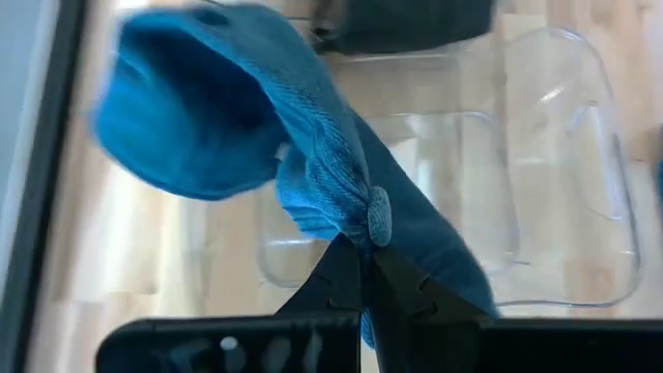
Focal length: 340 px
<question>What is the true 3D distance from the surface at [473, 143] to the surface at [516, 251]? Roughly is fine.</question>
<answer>Around 102 mm.</answer>
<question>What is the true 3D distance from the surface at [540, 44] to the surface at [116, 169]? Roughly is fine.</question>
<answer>Around 417 mm.</answer>
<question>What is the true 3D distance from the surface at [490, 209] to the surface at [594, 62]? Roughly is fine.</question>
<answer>Around 179 mm.</answer>
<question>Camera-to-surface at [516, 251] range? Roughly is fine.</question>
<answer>The depth is 291 mm.</answer>
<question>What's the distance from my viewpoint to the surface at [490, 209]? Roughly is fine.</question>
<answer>It's 296 mm away.</answer>
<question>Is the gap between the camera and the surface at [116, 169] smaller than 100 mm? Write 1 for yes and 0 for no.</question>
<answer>0</answer>
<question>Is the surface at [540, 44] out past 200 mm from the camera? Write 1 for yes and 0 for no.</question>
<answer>1</answer>
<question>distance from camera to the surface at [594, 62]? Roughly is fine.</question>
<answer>Roughly 317 mm from the viewpoint.</answer>
